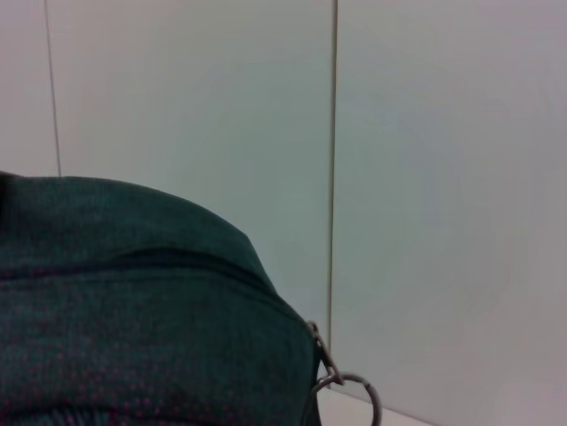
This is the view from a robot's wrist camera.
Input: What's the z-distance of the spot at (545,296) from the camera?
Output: Maybe 342 mm.
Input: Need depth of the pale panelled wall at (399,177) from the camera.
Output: 389 mm.
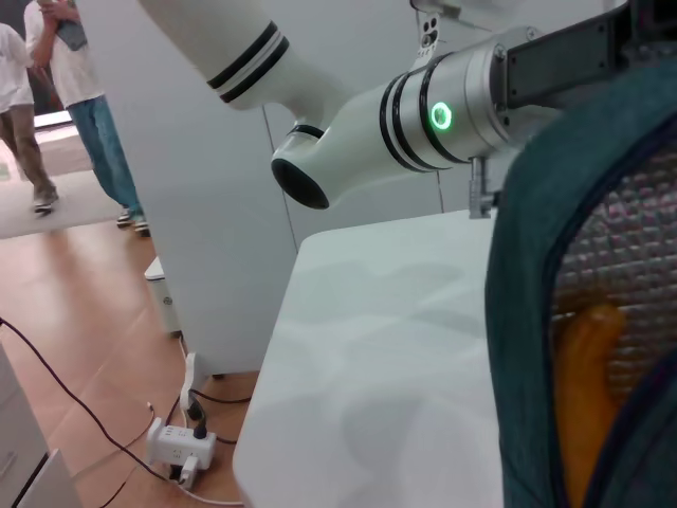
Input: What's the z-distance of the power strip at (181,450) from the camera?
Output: Maybe 1591 mm.
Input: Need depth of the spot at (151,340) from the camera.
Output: 2313 mm.
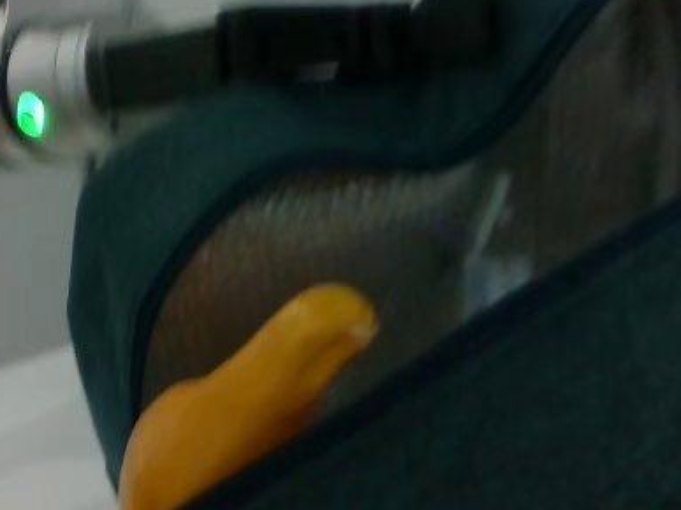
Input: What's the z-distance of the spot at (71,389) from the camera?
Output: Maybe 678 mm.
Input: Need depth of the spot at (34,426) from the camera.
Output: 629 mm.
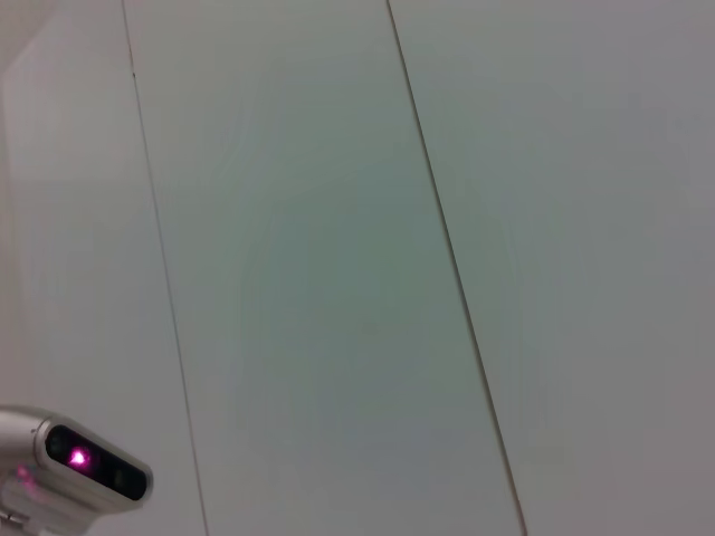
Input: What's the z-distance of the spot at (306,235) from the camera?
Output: Maybe 627 mm.
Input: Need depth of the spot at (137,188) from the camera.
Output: 813 mm.
